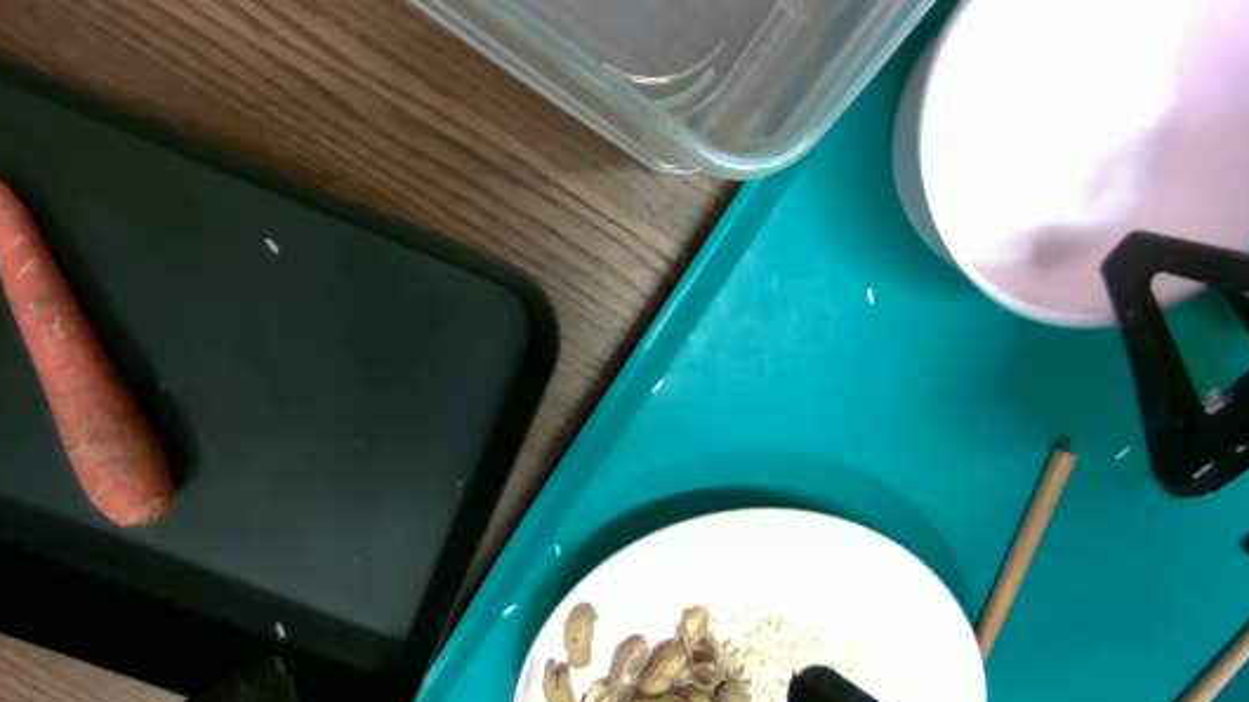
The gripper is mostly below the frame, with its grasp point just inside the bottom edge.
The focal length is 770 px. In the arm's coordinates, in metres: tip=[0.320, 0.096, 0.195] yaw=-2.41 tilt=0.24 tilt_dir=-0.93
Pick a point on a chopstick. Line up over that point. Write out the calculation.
Chopstick: at (1064, 460)
Where the gripper would land: (530, 409)
Gap right in the picture ~ 0.205 m
Gap up in the picture ~ -0.020 m
Picture right, in the arm's axes = (cos(yaw), sin(yaw)) = (cos(-2.41), sin(-2.41)) = (-0.744, -0.668)
Picture up, in the arm's axes = (-sin(yaw), cos(yaw)) = (0.668, -0.744)
Move = gap right * picture right + gap up * picture up = 0.205 * (-0.744, -0.668) + (-0.020) * (0.668, -0.744) = (-0.166, -0.122) m
Target = tip + move = (0.320, 0.096) + (-0.166, -0.122) = (0.154, -0.026) m
Length of the move = sqrt((-0.166)**2 + (-0.122)**2) = 0.206 m
Already lined up (within 0.02 m)? 0.206 >= 0.02, so no
